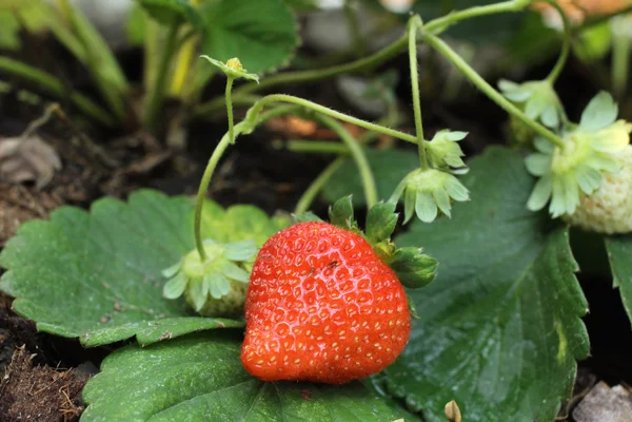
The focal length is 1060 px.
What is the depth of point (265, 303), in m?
0.197
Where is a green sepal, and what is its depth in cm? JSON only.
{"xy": [414, 267], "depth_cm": 19.9}
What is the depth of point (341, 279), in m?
0.194
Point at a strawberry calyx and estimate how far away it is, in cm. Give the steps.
Pixel: (381, 241)
Edge pixels: (332, 205), (434, 277)
Apparent span = sqrt((434 - 332)^2 + (277 - 205)^2) = 125 px
Actual span: about 2.4 cm
Depth = focal length * actual span / apparent span = 1060 * 2.4 / 125 = 20.4 cm
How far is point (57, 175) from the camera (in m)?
0.261
